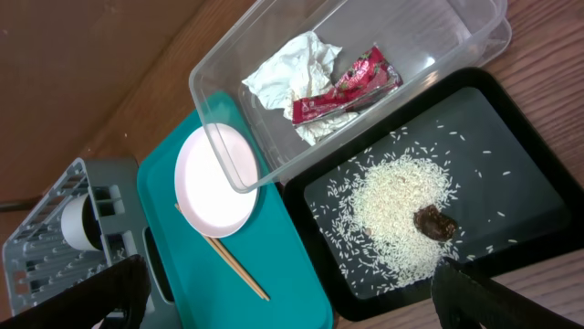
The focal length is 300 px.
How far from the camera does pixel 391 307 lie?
35.1 centimetres

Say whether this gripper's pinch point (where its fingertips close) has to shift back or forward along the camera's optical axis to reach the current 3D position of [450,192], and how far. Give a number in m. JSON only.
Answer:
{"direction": "forward", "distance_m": 0.227}

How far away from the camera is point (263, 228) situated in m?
0.46

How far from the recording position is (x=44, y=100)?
570 millimetres

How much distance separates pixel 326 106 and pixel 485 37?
16.4cm

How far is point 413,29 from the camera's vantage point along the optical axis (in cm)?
34.2

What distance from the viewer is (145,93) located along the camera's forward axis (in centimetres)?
61.9

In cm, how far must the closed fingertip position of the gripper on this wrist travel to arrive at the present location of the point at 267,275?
38.3

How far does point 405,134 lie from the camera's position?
348mm

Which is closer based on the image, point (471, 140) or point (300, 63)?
point (471, 140)

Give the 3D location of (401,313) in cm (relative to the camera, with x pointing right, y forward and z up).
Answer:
(13.2, 34.6, -17.6)

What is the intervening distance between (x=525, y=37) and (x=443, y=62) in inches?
4.46

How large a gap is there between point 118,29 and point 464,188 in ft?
1.90

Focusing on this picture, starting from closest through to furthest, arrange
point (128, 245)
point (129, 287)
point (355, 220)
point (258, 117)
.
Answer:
point (129, 287), point (355, 220), point (258, 117), point (128, 245)

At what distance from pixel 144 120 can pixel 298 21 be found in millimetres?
399

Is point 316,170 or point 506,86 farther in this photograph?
point 316,170

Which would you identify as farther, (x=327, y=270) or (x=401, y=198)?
(x=327, y=270)

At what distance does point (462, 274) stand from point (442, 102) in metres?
0.29

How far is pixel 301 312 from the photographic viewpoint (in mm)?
420

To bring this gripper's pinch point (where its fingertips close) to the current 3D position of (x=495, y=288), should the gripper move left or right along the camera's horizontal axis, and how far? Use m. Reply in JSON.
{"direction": "right", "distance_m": 0.049}

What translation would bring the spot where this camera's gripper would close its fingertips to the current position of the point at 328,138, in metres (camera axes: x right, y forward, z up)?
(0.041, 0.221, 0.061)

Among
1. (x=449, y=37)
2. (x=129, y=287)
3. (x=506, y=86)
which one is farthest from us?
(x=449, y=37)

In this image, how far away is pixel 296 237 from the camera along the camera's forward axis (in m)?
0.42

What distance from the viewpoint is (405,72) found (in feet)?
1.13

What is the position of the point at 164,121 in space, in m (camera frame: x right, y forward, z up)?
(-0.247, 0.586, 0.084)

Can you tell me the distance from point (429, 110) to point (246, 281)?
36.0 centimetres

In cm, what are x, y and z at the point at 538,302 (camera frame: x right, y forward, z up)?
(24.0, 28.2, -13.3)
